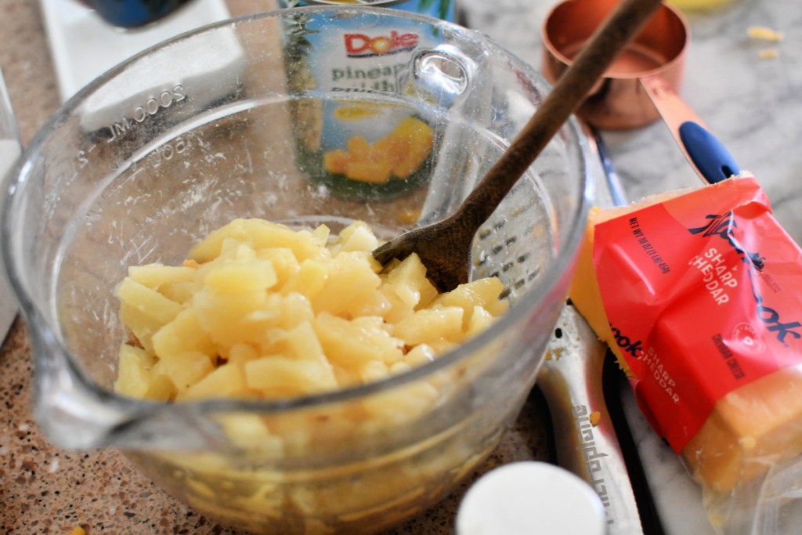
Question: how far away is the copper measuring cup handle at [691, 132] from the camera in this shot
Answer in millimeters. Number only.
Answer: 518

